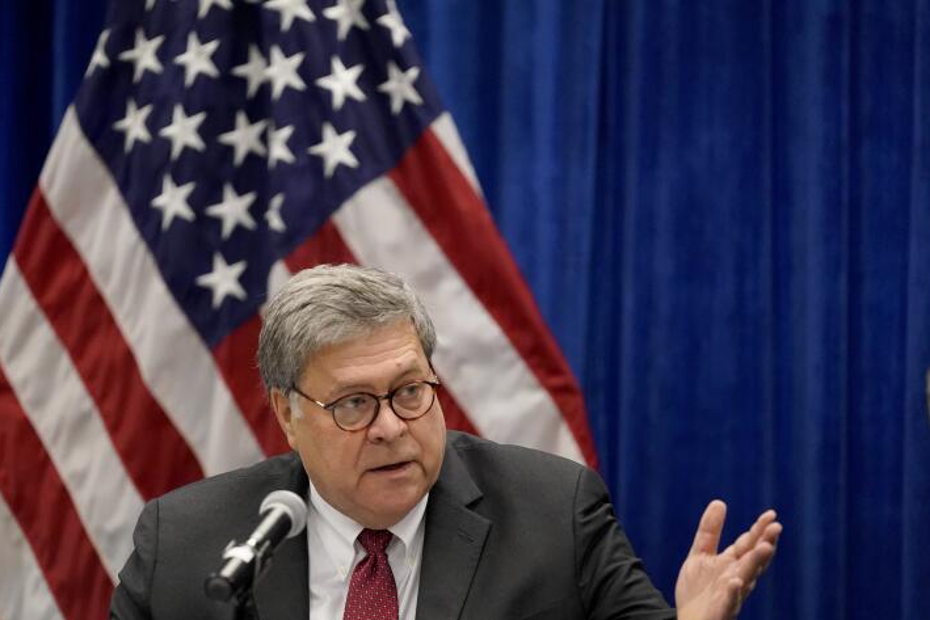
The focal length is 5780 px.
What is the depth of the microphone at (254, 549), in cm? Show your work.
Edge pixels: (301, 496), (209, 595)
Physical span across the view ≈ 11.8 cm
Span in the image = sqrt((301 - 209)^2 + (595 - 496)^2) = 135 px
Distance from the camera = focal length * physical span / span in the image = 5780 * 11.8 / 135 = 505.2 cm
